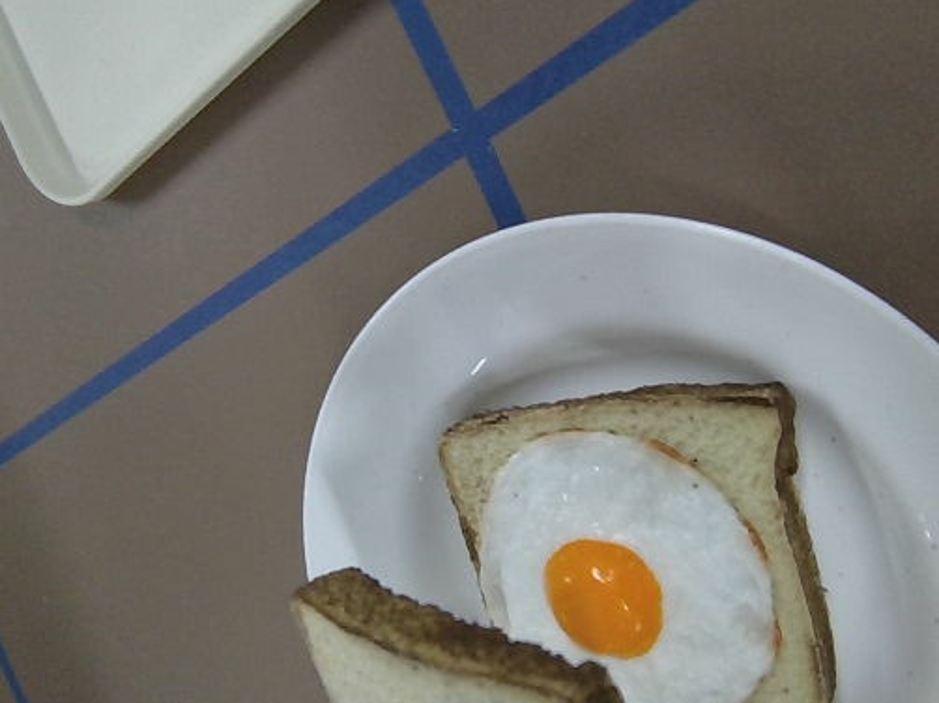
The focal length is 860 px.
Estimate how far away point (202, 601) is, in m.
0.384
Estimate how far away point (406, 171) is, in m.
0.289
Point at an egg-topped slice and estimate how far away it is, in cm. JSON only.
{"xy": [620, 563], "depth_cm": 24.4}
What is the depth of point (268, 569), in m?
0.359
